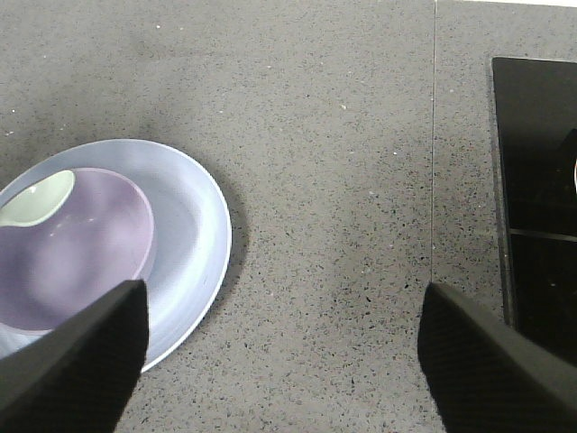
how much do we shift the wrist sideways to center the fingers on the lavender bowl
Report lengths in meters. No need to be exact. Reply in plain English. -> 0.19m to the left or so.
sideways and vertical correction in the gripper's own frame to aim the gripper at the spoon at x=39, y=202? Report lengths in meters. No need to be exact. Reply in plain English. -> Go 0.21m to the left and 0.06m down.
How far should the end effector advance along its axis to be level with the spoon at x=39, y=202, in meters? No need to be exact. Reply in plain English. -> Something like 0.26m.
